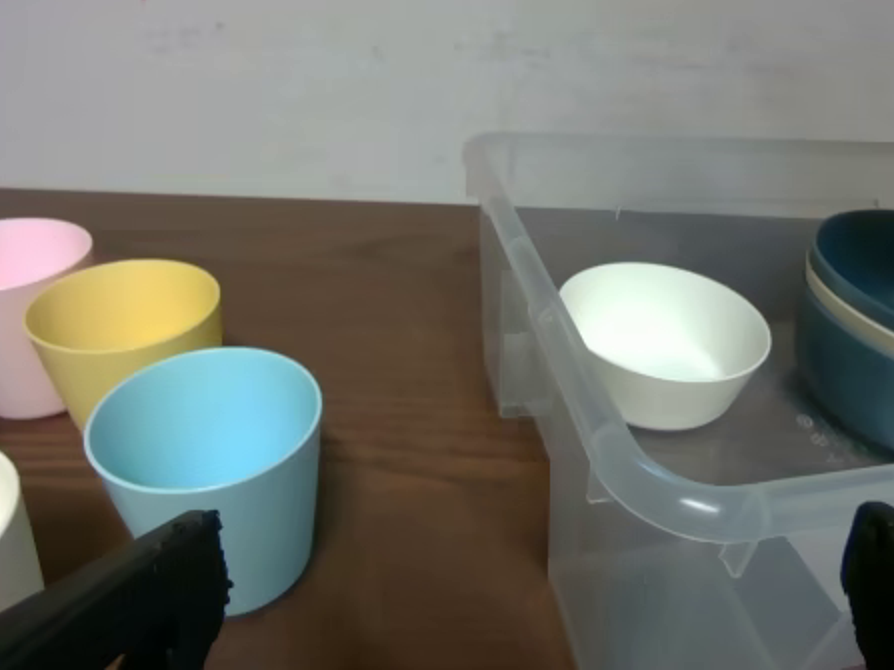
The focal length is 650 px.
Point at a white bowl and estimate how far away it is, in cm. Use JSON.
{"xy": [675, 333], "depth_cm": 41.1}
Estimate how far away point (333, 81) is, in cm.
53.9
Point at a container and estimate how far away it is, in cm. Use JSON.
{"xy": [703, 513], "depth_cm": 15.0}
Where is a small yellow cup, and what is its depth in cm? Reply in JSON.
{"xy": [125, 313], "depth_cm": 31.3}
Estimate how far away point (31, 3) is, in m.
0.490
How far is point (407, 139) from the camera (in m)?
0.571
